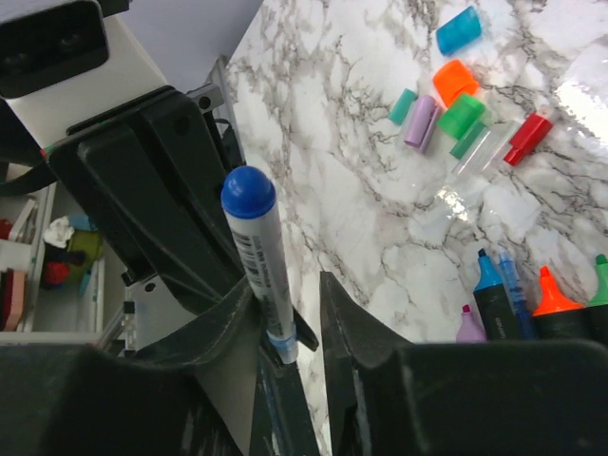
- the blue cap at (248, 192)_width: 1.0cm
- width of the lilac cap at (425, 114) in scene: 1.9cm
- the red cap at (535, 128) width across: 1.5cm
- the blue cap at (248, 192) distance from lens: 6.9cm
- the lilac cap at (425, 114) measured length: 4.1cm
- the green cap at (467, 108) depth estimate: 27.3cm
